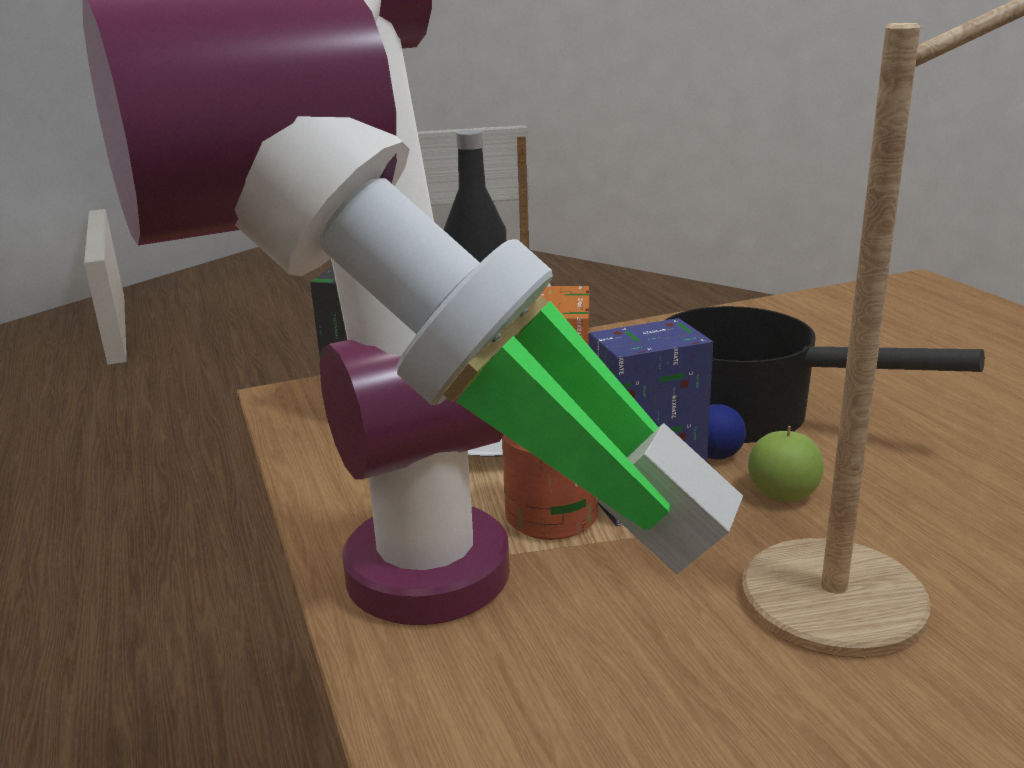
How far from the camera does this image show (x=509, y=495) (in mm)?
868

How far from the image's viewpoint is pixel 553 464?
0.433 meters

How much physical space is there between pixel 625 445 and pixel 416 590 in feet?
1.109

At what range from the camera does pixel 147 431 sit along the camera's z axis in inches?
118.31

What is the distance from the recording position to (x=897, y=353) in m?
0.952

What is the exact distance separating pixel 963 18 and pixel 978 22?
3019 millimetres

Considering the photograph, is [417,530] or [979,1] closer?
[417,530]

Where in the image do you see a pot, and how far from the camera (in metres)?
(787,378), 1.001 metres

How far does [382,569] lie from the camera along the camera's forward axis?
775 mm

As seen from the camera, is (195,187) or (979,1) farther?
(979,1)

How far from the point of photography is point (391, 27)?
69.7 cm

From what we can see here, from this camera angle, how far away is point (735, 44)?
3693mm

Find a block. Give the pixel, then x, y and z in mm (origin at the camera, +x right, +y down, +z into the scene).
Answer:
(687, 498), at (78, 51, 425)

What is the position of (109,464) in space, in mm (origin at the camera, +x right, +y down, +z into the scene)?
(-1183, 237, 2814)

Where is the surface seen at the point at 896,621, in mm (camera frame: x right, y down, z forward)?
(291, 180, 725)

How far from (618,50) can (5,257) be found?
2.676 m

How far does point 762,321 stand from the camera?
1.125 meters

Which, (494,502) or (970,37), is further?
(494,502)

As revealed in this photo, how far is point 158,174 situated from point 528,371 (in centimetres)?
17.5
